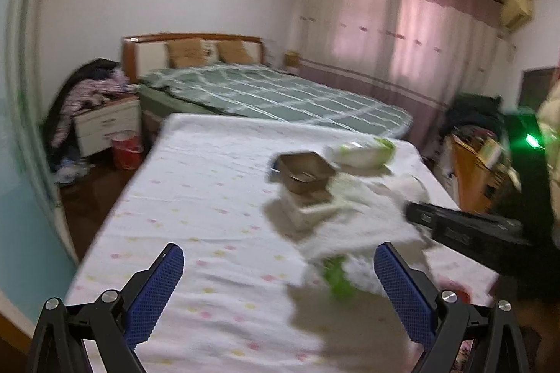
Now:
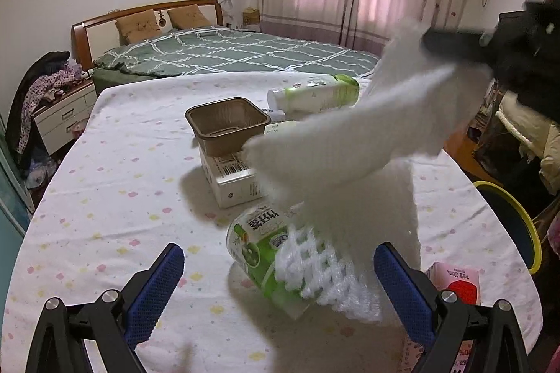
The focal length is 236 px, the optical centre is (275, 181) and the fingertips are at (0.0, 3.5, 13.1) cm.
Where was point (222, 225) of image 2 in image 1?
[298, 243]
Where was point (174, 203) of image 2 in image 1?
[259, 223]
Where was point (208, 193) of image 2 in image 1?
[286, 220]
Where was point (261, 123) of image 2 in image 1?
[333, 175]
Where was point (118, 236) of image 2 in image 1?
[213, 241]
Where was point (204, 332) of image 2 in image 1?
[287, 312]
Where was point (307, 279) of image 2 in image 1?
[365, 279]
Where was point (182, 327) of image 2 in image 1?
[271, 308]
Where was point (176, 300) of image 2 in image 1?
[266, 290]
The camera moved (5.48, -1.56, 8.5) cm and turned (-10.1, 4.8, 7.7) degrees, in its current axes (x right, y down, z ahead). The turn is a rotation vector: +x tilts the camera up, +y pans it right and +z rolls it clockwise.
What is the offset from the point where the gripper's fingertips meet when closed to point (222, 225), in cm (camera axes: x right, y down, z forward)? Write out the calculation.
Same point in image 1: (298, 243)
Lens distortion: small
Corrected for the turn = (298, 243) rotated by (10.1, -4.8, -7.7) degrees = (283, 198)
Disparity in x = 283 - 222 = 61 px
Pixels from centre = 283 - 275 = 8 px
Depth = (focal length × move right - pixels from centre × move ahead) / disparity = (236 × 5.48 - 8 × 8.5) / 61 = (1293.28 - 68) / 61 = 1225.28 / 61 = 20.1 cm
Right of the camera ≈ -4.7 cm
Down from the camera ≈ 3.8 cm
From the fingertips = (right, down, depth) - fingertips = (-4.7, 3.8, 20.1) - (0.0, 3.5, 13.1) = (-4.7, 0.3, 7.0) cm
Between the fingers? no
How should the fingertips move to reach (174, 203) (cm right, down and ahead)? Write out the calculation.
Same point in image 1: (259, 223)
Lens distortion: too large to triangulate
Depth ≈ 20.5 cm
Right of the camera ≈ -9.5 cm
Down from the camera ≈ 2.0 cm
From the fingertips = (right, down, depth) - fingertips = (-9.5, 2.0, 20.5) - (0.0, 3.5, 13.1) = (-9.5, -1.5, 7.4) cm
Between the fingers? no
